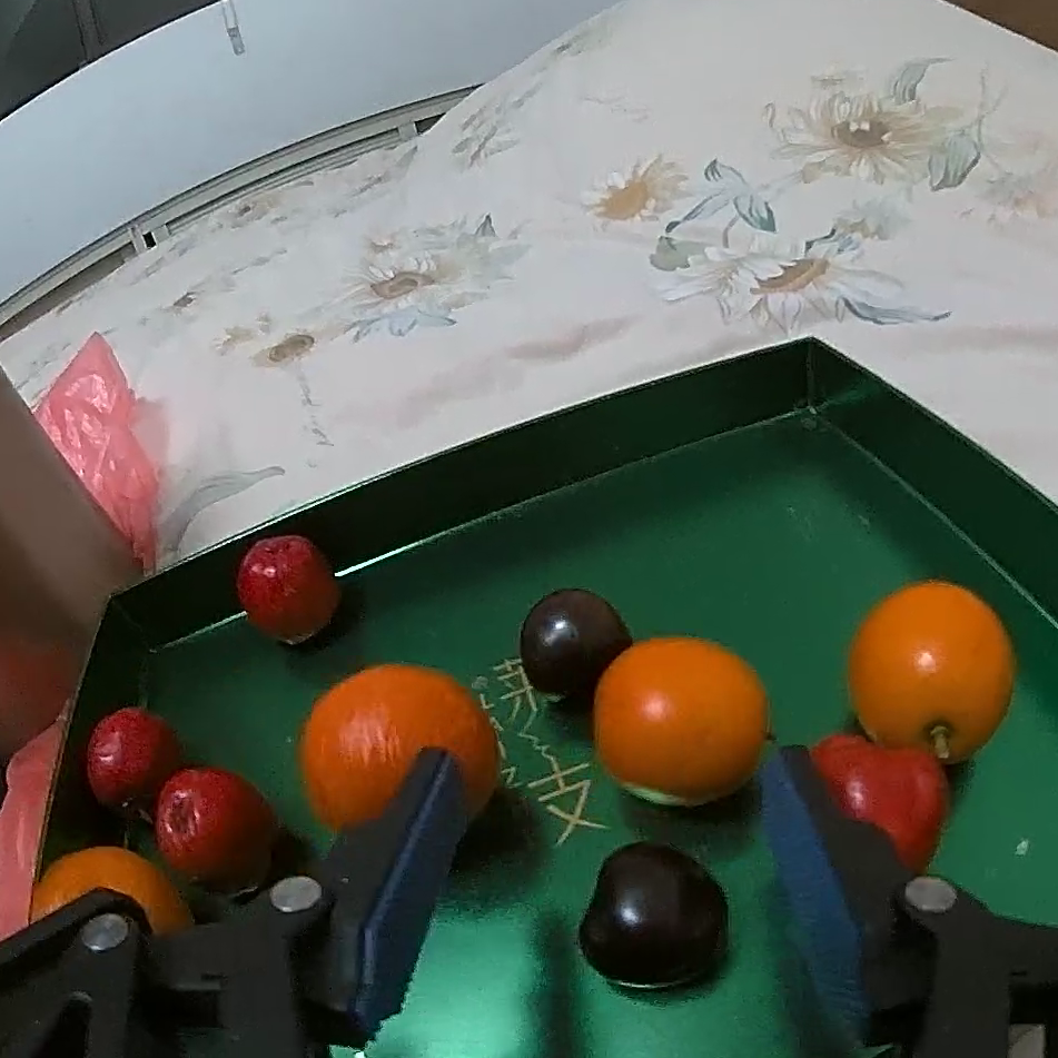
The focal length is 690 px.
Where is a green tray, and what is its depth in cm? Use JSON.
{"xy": [856, 405], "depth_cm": 23.6}
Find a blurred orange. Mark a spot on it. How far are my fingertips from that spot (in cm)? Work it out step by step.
Where the fingertips would meet: pixel (618, 771), depth: about 12.9 cm
Blurred orange: pixel (680, 719), depth: about 12.9 cm
Ahead = object depth - fingertip depth = 12.9 - 12.9 = 0.0 cm
Right of the fingertips: about 1.2 cm
Down from the fingertips: about -1.0 cm
Distance = sqrt(ahead^2 + right^2 + down^2) = sqrt(0.0^2 + 1.2^2 + (-1.0)^2) = 1.6 cm
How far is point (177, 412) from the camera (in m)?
0.38
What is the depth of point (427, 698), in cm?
13.9
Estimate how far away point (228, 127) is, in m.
1.32
